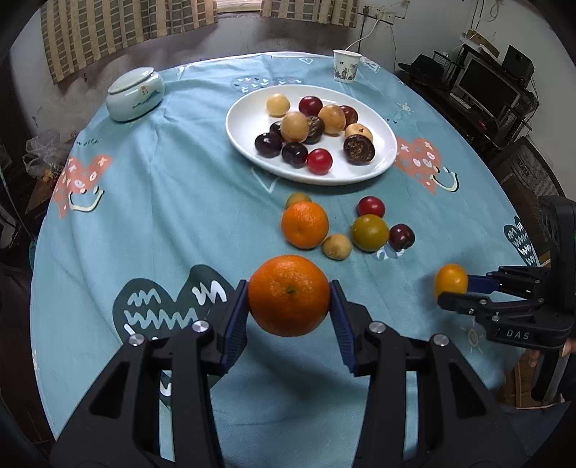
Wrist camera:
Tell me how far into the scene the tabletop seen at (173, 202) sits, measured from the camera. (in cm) 23.5 cm.
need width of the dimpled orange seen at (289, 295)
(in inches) Best guess: 1.6 in.
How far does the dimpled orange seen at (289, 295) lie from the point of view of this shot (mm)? It's about 99 mm away.
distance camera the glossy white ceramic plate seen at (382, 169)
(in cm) 24.6 cm.
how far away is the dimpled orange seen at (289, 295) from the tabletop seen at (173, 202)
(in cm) That's roughly 20.2 cm.
